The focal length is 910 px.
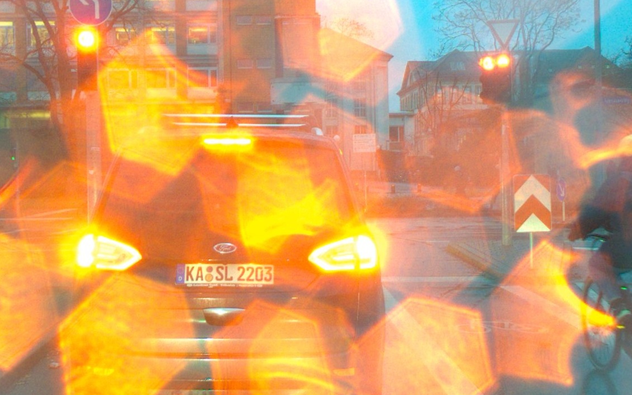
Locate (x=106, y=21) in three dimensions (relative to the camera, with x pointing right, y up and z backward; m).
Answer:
(-2.90, 2.33, -12.40)

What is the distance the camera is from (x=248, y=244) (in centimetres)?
471

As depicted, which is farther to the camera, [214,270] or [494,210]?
[494,210]

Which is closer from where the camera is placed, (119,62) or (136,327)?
(136,327)

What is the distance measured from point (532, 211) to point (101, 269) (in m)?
8.86

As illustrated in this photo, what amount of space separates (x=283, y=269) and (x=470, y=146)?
835 cm

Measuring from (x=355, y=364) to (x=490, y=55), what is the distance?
11569mm

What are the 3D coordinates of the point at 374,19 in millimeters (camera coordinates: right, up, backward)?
(1018, 2971, -15771)

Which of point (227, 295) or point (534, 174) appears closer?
point (227, 295)

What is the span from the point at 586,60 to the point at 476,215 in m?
2.49

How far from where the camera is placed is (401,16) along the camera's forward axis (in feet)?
51.3

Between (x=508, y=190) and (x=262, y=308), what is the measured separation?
27.8 feet

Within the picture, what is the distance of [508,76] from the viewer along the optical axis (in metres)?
12.6

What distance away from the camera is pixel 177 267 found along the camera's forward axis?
15.5 ft

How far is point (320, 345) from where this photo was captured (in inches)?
184

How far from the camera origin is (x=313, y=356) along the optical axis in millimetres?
4681

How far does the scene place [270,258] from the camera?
4.71m

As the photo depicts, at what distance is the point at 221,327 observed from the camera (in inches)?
184

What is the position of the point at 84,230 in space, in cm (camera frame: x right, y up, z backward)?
(-119, -16, -465)

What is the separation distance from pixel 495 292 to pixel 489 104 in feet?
8.09

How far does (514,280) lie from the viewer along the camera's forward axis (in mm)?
12498
